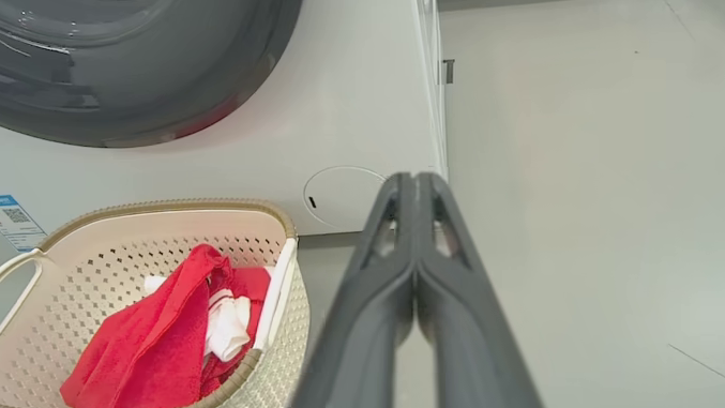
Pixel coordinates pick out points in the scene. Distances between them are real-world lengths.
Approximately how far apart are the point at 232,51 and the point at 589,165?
19.74 inches

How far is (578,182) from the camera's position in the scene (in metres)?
0.683

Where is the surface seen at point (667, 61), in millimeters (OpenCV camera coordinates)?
(513, -241, 838)

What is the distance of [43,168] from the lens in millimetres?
614

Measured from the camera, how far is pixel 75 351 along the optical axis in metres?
0.577

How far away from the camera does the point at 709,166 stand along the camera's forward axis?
0.653 metres

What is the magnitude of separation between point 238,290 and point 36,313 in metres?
0.199

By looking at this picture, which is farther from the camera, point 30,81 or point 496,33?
point 496,33

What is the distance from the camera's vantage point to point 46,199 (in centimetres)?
65.1

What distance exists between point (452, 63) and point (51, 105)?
26.63 inches

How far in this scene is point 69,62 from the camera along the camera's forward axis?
50.1 centimetres

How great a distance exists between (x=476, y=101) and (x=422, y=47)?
1.365 feet

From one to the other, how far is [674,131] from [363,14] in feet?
1.707

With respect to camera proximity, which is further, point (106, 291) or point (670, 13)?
point (670, 13)

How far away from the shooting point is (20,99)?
51.1 cm

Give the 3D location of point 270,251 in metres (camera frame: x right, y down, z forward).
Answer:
(-0.101, 0.051, 0.584)

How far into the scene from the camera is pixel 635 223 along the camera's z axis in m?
0.615

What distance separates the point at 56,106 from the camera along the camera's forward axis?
51.2 centimetres

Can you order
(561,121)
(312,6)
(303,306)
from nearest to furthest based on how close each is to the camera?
1. (312,6)
2. (303,306)
3. (561,121)

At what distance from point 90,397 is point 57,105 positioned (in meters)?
0.277

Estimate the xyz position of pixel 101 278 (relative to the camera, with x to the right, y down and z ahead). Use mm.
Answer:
(-297, 84, 614)

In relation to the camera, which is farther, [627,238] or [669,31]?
[669,31]

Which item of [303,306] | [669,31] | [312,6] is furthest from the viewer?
[669,31]
